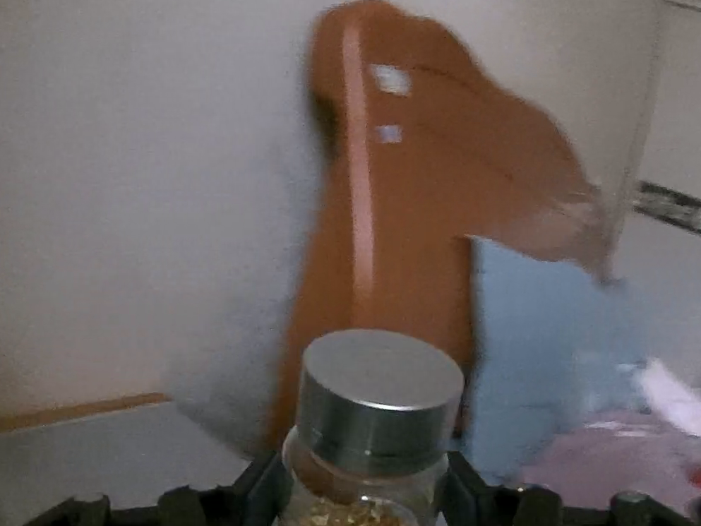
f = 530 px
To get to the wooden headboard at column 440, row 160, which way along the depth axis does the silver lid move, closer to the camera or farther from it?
farther
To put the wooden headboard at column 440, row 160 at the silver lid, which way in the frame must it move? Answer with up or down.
down
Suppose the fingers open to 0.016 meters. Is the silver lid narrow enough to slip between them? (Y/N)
N.
